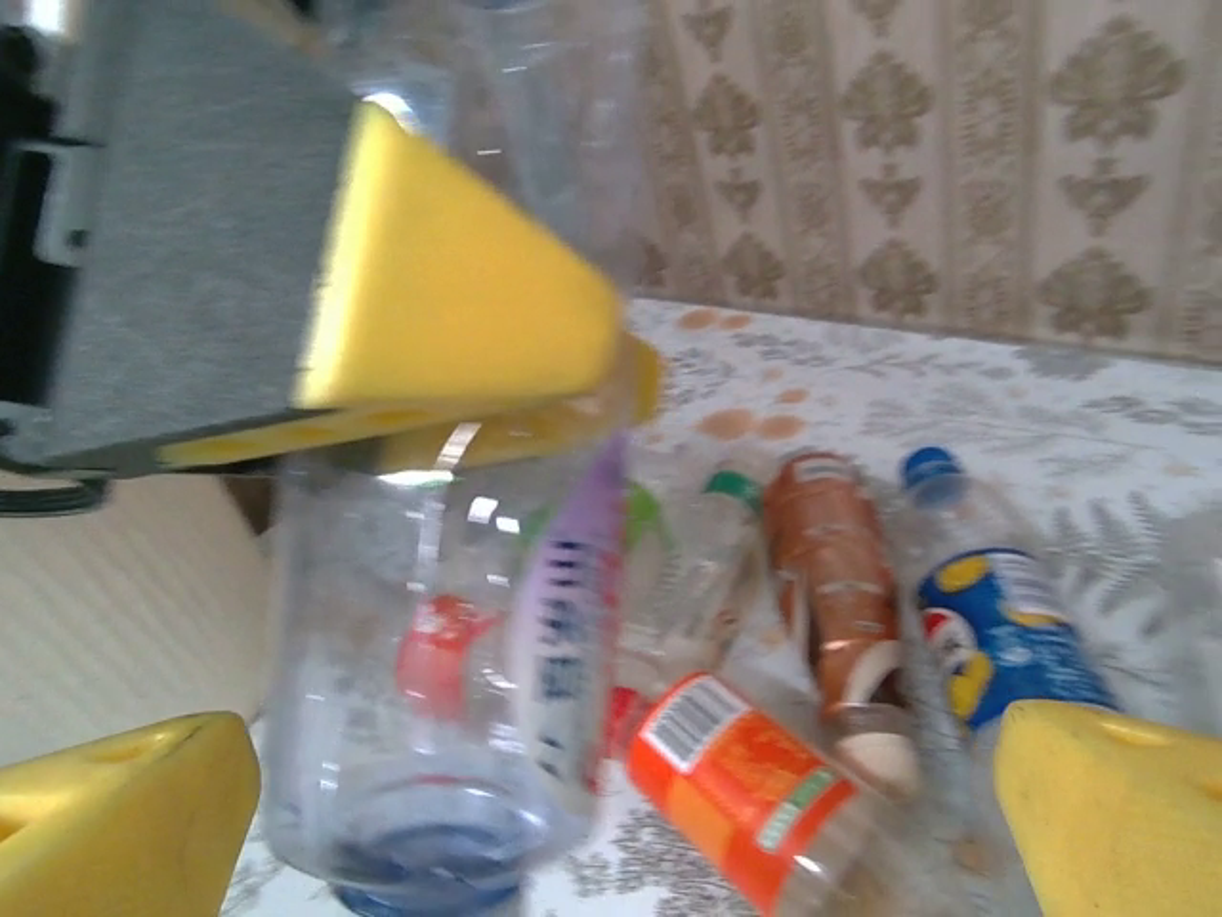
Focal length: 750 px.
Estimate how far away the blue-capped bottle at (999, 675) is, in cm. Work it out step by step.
Real size ~ 5.0 cm
Edge pixels: (947, 690), (1085, 652)
Apparent size = sqrt((1085 - 947)**2 + (690 - 652)**2) = 143 px
Distance from the camera = focal length * real size / apparent size = 750 * 5.0 / 143 = 26.2 cm
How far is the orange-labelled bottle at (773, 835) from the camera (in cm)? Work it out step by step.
Real size ~ 5.3 cm
Edge pixels: (731, 879), (839, 768)
Apparent size = sqrt((839 - 731)**2 + (879 - 768)**2) = 155 px
Distance from the camera = focal length * real size / apparent size = 750 * 5.3 / 155 = 25.6 cm
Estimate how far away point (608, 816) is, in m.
0.326
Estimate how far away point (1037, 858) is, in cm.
8.6
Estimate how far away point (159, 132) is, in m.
0.085
